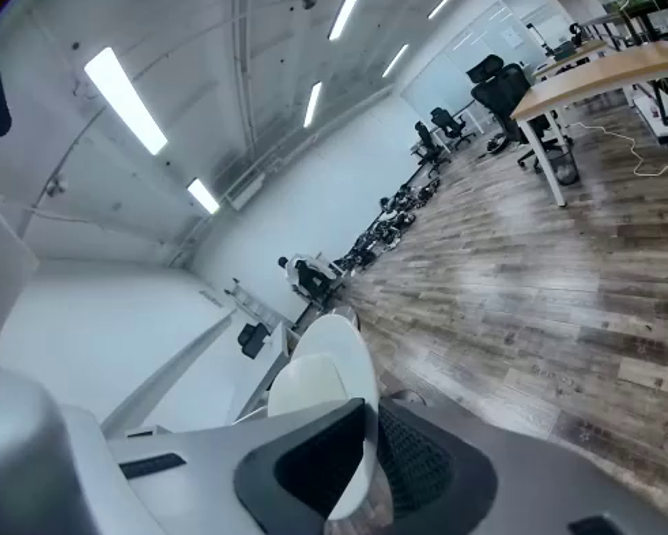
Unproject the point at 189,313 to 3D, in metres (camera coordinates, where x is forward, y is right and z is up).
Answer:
(2.744, -2.117, -0.605)

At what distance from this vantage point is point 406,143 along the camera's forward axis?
18.719 feet

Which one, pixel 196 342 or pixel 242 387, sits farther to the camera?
pixel 196 342

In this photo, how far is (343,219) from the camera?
5236mm

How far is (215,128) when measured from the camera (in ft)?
9.30

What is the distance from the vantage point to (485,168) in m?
2.37

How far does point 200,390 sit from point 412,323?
2111 millimetres

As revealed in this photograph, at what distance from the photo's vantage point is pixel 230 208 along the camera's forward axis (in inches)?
184.49

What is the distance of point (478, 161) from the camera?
274.1 cm

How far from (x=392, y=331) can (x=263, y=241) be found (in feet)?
12.95

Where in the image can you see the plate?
(323, 377)

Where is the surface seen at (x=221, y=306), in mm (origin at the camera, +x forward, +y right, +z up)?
(3882, -2237, -719)

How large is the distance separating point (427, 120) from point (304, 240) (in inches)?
200.33

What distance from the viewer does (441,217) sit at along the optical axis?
2.48m

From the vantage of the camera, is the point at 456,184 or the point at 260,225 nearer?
the point at 456,184

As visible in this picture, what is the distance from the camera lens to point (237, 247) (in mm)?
4669

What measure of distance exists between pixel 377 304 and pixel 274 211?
367.2cm

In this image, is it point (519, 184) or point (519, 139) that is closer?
point (519, 139)
